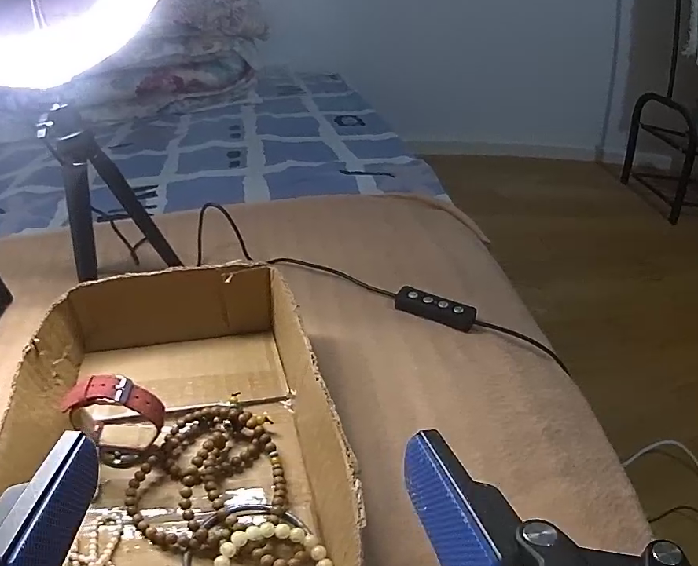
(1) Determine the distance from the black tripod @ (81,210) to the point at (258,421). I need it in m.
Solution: approx. 0.219m
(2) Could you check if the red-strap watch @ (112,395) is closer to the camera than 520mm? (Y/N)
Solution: Y
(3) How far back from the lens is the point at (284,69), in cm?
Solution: approx. 148.0cm
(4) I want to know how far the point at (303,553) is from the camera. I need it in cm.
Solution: approx. 21.3cm
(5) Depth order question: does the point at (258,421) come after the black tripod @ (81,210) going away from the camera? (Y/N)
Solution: N
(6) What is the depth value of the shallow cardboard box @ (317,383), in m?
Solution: approx. 0.255m
